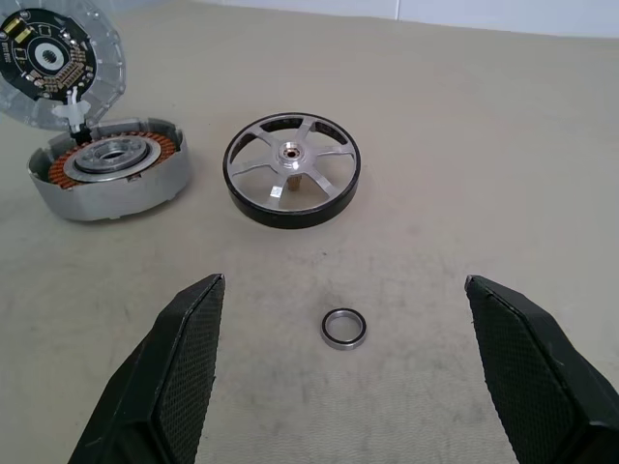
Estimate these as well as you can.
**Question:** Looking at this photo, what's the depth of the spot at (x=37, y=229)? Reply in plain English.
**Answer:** Somewhere near 0.232 metres.

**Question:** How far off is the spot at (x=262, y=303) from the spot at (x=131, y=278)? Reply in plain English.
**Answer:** The distance is about 0.073 metres.

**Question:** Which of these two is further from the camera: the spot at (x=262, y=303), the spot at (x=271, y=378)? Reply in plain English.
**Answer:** The spot at (x=262, y=303) is the more distant one.

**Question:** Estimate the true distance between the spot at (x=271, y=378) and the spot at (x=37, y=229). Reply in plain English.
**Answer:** About 0.180 metres.

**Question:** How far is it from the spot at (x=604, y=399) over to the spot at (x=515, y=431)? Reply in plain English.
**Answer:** Best guess: 0.021 metres.

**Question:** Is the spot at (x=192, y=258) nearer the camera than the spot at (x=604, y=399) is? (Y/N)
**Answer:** N

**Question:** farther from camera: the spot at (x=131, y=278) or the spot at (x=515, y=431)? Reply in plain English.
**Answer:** The spot at (x=131, y=278).

